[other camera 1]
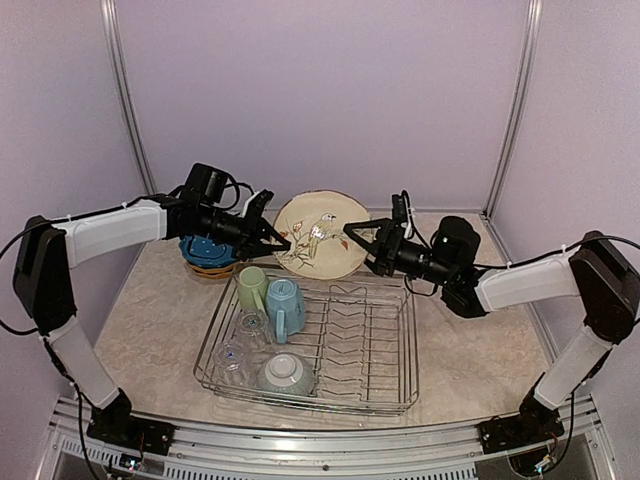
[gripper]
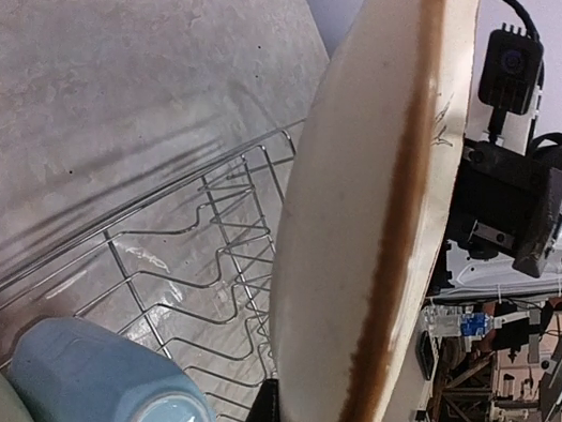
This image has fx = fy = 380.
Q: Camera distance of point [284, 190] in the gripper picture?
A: Approximately 47 centimetres
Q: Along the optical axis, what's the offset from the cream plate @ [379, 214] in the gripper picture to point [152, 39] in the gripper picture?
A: Approximately 27 centimetres
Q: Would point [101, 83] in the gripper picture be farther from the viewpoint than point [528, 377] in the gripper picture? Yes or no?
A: No
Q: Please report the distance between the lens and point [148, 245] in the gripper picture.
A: Approximately 30 centimetres
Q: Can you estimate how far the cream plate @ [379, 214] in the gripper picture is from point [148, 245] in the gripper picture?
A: Approximately 28 centimetres
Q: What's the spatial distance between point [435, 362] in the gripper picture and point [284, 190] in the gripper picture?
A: Approximately 84 centimetres
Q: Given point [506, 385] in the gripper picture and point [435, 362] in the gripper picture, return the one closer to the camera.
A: Point [435, 362] in the gripper picture
